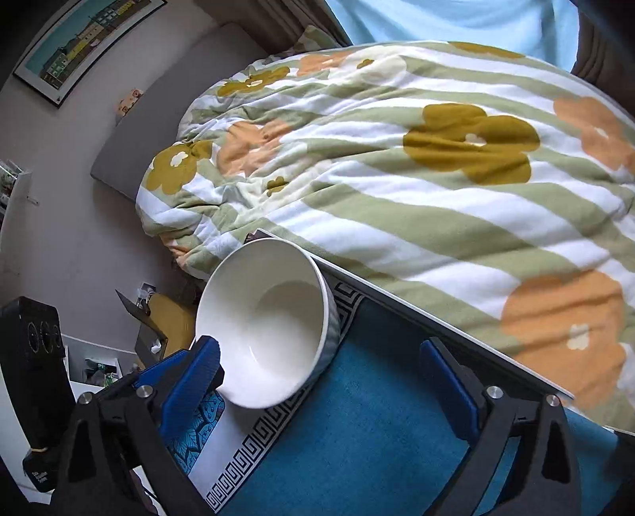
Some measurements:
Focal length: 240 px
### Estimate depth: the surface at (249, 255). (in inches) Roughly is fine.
7 inches

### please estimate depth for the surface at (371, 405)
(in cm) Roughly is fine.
14 centimeters

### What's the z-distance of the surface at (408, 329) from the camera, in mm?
142 millimeters

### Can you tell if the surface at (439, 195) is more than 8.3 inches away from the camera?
Yes

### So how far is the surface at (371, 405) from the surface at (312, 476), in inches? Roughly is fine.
3 inches

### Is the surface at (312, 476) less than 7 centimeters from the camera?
No

